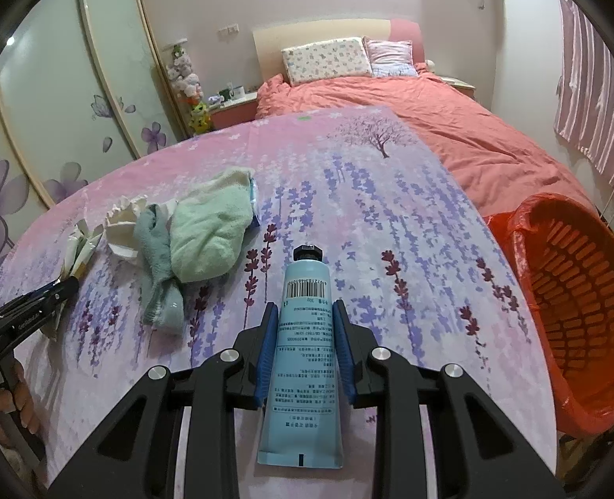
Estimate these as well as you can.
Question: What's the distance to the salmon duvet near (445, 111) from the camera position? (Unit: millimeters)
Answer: Maybe 948 millimeters.

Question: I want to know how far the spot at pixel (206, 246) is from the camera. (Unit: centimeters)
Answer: Depth: 14.1 centimeters.

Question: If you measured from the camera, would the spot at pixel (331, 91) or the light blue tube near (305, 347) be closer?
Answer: The light blue tube near (305, 347), it seems.

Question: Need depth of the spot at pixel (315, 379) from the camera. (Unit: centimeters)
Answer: It's 8.7 centimeters away.

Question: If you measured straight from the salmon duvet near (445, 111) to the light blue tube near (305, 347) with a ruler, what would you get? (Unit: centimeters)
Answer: About 133.3 centimeters apart.

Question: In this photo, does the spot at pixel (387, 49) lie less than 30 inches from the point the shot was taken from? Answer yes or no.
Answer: no

